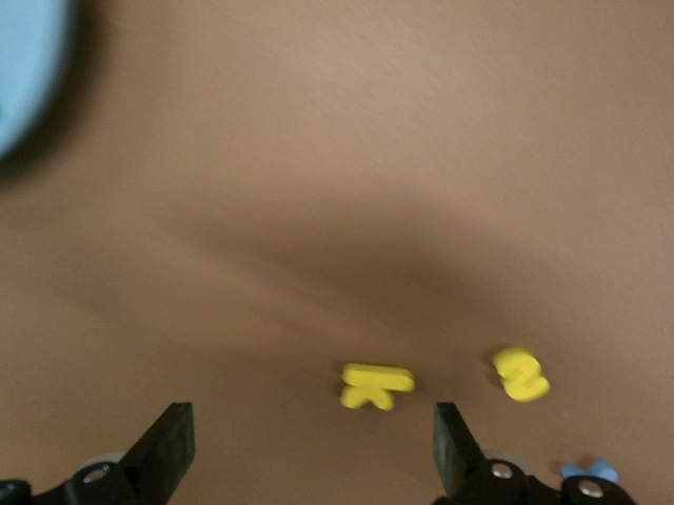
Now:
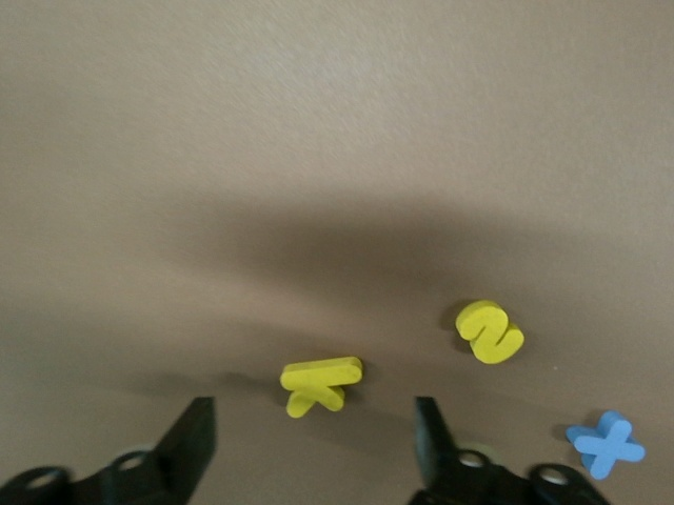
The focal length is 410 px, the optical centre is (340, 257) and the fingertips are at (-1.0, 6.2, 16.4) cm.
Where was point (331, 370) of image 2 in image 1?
[386, 376]
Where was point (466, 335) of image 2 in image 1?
[503, 373]
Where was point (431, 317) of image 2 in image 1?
[474, 352]
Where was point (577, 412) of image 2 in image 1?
[577, 455]
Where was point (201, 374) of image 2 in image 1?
[270, 357]
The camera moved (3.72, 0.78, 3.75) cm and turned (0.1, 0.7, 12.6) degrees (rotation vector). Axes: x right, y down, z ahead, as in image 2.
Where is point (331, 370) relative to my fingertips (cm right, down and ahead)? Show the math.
Match in image 1: (386, 376)
Lens distortion: small
Without the rotation = (386, 376) rotated by (-0.1, -0.7, -12.6) degrees = (406, 364)
Parallax in x = 406 - 331 = 75 px
Pixels from centre = 406 - 340 = 66 px
Depth = (focal length * move right - pixels from centre * move ahead) / parallax = (410 * 3.72 - 66 * 3.75) / 75 = (1525.2 - 247.5) / 75 = 1277.7 / 75 = 17.0 cm
Right of the camera = (x - centre x) * depth / focal length = (331 - 340) * 17.0 / 410 = -0.4 cm
Down from the camera = (y - centre y) * depth / focal length = (370 - 257) * 17.0 / 410 = 4.7 cm
From the fingertips = (right, down, depth) - fingertips = (-0.4, 4.7, 17.0) - (-1.0, 6.2, 16.4) = (0.6, -1.5, 0.6) cm
Between the fingers? maybe
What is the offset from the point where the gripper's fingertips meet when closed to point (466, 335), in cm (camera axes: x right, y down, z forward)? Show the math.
Match in image 1: (503, 373)
Lens distortion: small
Without the rotation = (503, 373) rotated by (-0.1, -0.7, -12.6) degrees = (519, 336)
Parallax in x = 519 - 466 = 53 px
Pixels from centre = 519 - 340 = 179 px
Depth = (focal length * move right - pixels from centre * move ahead) / parallax = (410 * 3.72 - 179 * 3.75) / 53 = (1525.2 - 671.25) / 53 = 853.95 / 53 = 16.1 cm
Right of the camera = (x - centre x) * depth / focal length = (466 - 340) * 16.1 / 410 = 4.9 cm
Down from the camera = (y - centre y) * depth / focal length = (335 - 257) * 16.1 / 410 = 3.1 cm
From the fingertips = (right, down, depth) - fingertips = (4.9, 3.1, 16.1) - (-1.0, 6.2, 16.4) = (5.9, -3.1, -0.3) cm
Between the fingers? no
